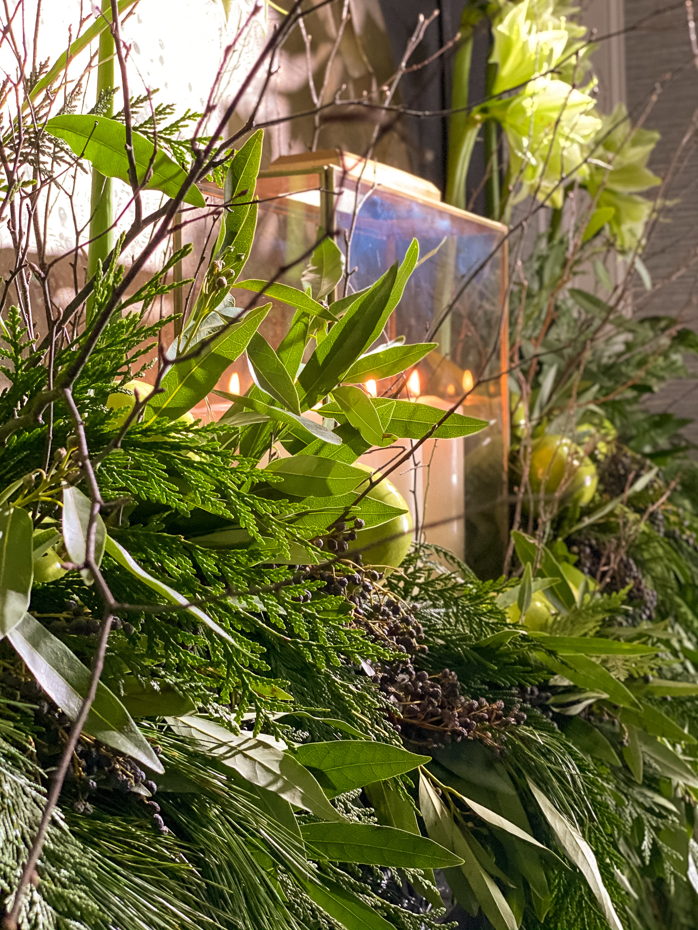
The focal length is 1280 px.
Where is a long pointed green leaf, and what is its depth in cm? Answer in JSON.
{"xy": [259, 763], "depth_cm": 70.7}
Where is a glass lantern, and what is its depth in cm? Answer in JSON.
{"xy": [432, 287], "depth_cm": 111.7}
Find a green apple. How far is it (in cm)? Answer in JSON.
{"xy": [386, 529], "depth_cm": 86.8}
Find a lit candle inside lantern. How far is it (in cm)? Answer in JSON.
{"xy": [444, 486], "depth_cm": 114.9}
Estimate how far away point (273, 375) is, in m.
0.73
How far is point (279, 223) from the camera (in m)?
1.00
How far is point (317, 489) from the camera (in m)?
0.74
